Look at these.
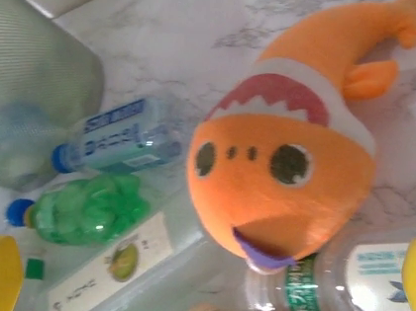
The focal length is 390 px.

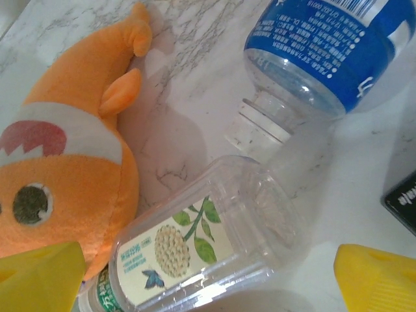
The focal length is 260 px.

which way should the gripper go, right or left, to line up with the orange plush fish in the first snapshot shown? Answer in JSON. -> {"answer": "right"}
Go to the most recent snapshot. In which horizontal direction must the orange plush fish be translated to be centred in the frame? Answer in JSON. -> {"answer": "right"}
